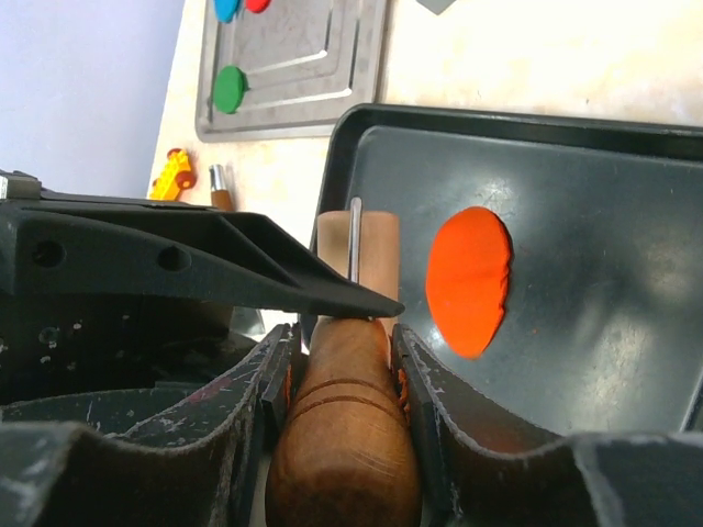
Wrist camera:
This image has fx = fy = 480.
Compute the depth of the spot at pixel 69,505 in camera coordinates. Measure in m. 0.031 m
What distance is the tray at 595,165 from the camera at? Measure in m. 0.306 m
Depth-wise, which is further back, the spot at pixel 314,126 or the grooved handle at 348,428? the spot at pixel 314,126
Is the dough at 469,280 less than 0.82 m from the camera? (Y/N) Y
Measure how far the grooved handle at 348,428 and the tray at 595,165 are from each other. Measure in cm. 29.4 cm
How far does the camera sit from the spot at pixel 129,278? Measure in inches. 5.5 in
